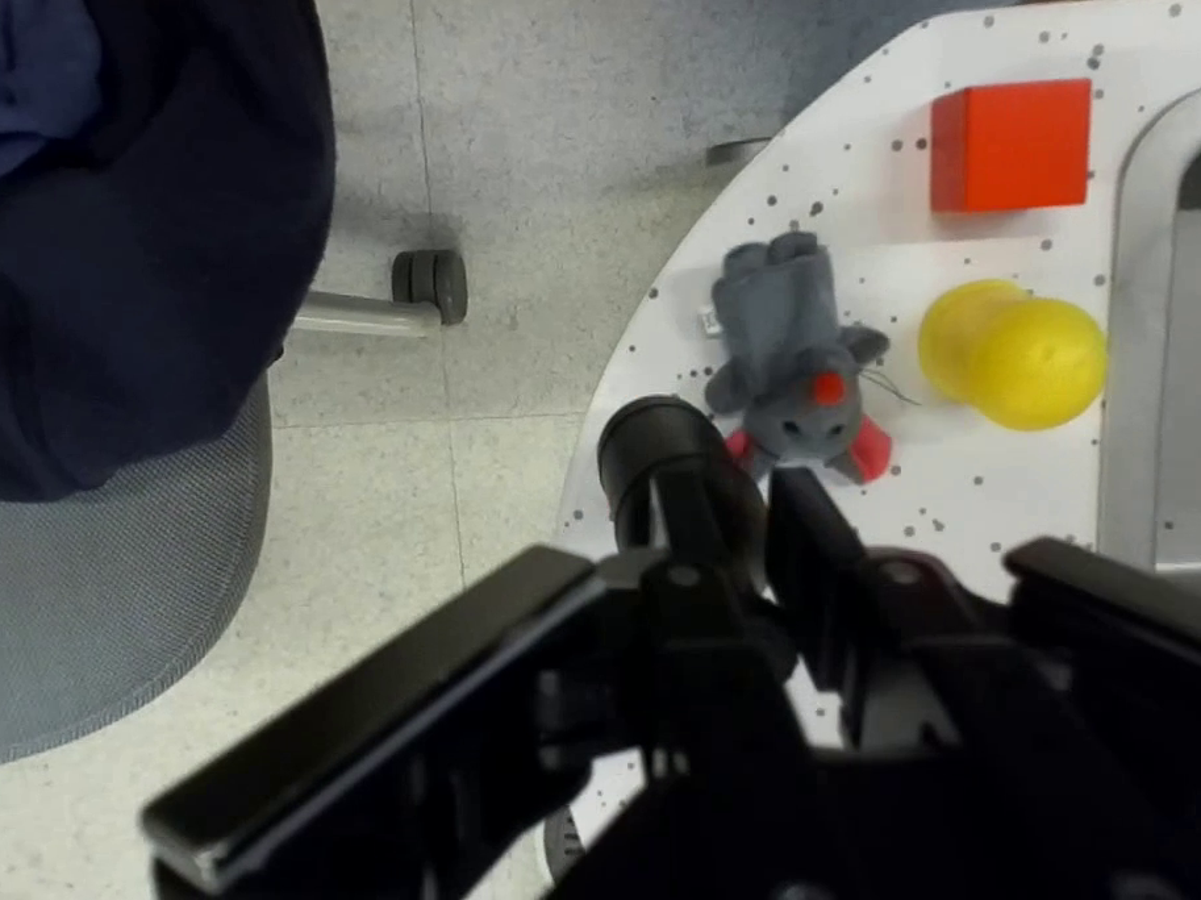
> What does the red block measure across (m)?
0.036 meters.
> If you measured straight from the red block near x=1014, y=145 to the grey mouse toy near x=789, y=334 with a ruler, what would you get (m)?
0.068 meters.
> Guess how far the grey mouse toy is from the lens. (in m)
0.246 meters.
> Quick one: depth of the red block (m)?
0.227 meters.
